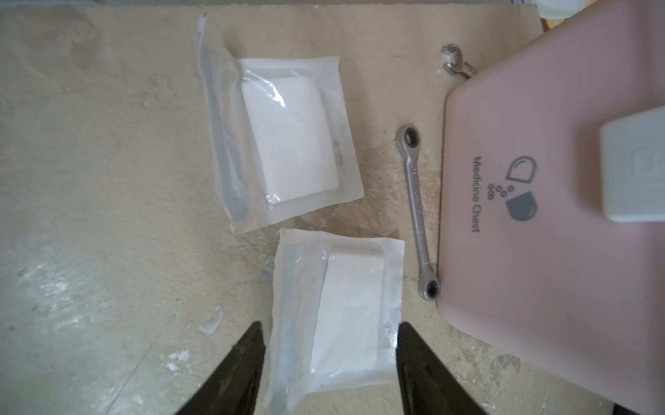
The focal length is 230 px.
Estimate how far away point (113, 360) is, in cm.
11.2
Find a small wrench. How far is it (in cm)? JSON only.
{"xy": [418, 201], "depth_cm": 19.8}
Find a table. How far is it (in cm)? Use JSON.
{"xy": [108, 215], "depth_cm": 11.5}
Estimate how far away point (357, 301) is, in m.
0.164
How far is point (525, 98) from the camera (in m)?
0.157
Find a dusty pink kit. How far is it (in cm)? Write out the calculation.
Pixel: (539, 234)
Edge pixels: (551, 31), (551, 371)
Span in the image = 371 − 31 = 340 px
Actual span ≈ 19.4 cm
Depth = focal length × actual span / span in the image = 230 × 19.4 / 340 = 13.1 cm
